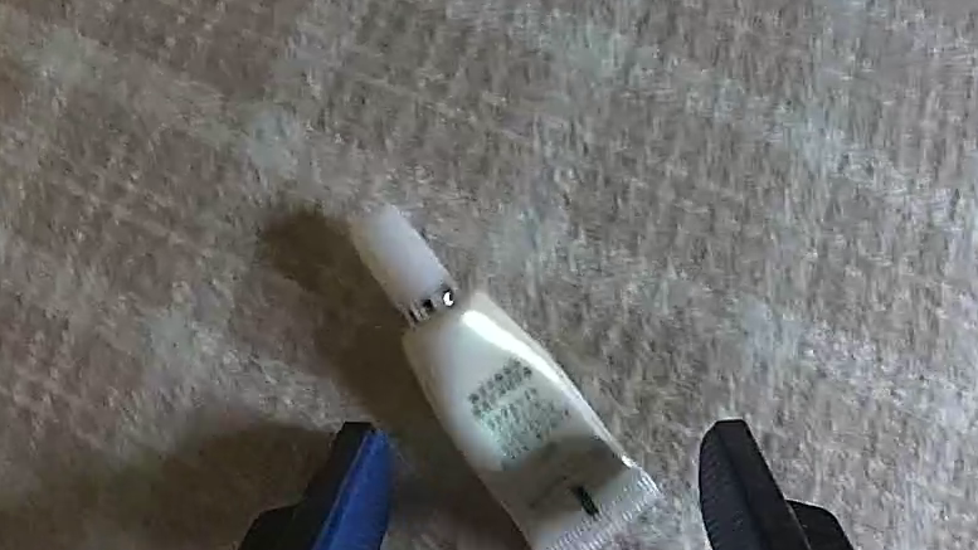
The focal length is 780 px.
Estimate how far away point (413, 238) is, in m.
0.118
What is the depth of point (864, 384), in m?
0.132
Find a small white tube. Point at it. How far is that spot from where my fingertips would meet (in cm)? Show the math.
Where the fingertips would meet: pixel (550, 430), depth ~ 13.1 cm
Small white tube: pixel (502, 398), depth ~ 11.1 cm
Forward = object depth - fingertip depth = 11.1 - 13.1 = -2.0 cm
Right of the fingertips ~ -0.7 cm
Down from the fingertips ~ -1.0 cm
Straight-line distance = sqrt(forward**2 + right**2 + down**2) = sqrt((-2.0)**2 + (-0.7)**2 + (-1.0)**2) = 2.3 cm
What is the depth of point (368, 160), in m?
0.125
